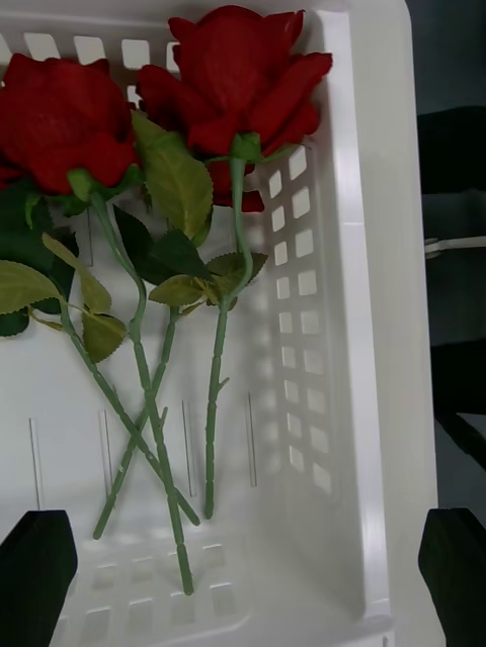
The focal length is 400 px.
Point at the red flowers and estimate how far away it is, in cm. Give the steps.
Pixel: (217, 92)
Opposite edges: (138, 86), (325, 76)
Span in pixels = √((325 − 138)² + (86 − 76)²) = 187 px
Actual span ≈ 9.9 cm
Depth = focal length × actual span / span in pixels = 400 × 9.9 / 187 = 21.2 cm
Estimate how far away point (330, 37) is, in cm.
20.6
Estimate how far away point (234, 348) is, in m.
0.302
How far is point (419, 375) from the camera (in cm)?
34.5
